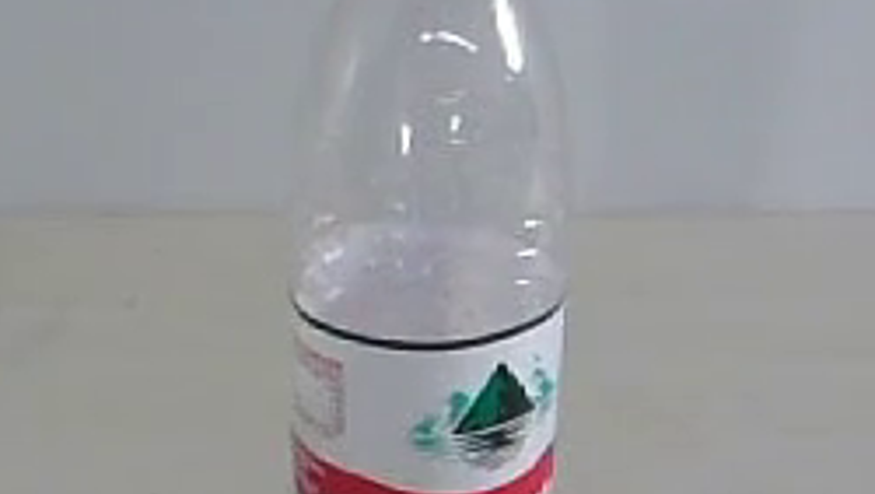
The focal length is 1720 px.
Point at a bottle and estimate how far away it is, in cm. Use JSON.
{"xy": [432, 208], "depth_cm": 36.4}
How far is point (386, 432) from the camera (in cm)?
38.5
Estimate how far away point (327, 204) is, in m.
0.374
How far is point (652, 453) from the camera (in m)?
0.561
